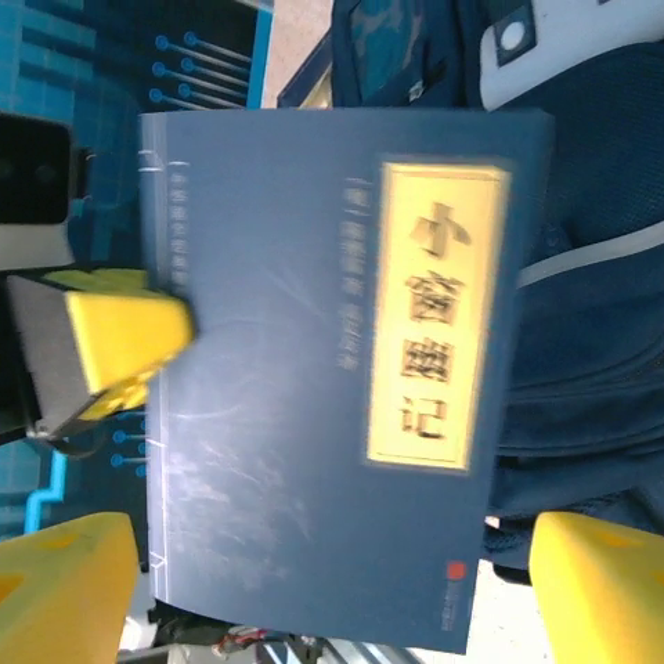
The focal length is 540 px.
Which side of the image would the backpack @ <634, 418> move toward on its way to the book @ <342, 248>, the left or the right?

left

Compared to the backpack @ <634, 418>, is the book down or up on screen?

up

If the gripper travels 10 in the way it's pointing, do its fingertips pass the point level with the backpack @ <634, 418>?

yes

